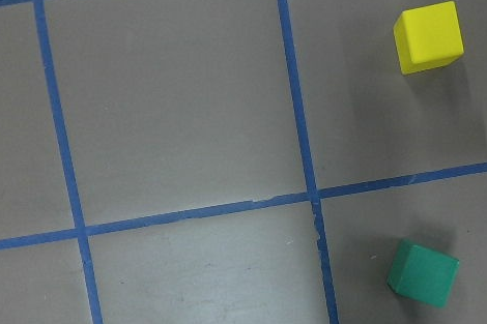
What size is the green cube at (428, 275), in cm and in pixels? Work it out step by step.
Actual size ~ 6.0 cm
Opposite edges: (392, 263), (452, 283)
Apparent size = sqrt((452 - 392)**2 + (283 - 263)**2) = 63 px
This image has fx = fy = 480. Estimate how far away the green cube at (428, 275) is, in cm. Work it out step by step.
Distance from the camera = focal length * actual size / apparent size = 480 * 6.0 / 63 = 45.7 cm
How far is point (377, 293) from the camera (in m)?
0.50
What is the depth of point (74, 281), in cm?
48.7
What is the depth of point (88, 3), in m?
0.47
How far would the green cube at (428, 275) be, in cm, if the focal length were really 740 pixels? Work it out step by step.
Distance from the camera = focal length * actual size / apparent size = 740 * 6.0 / 63 = 70.5 cm
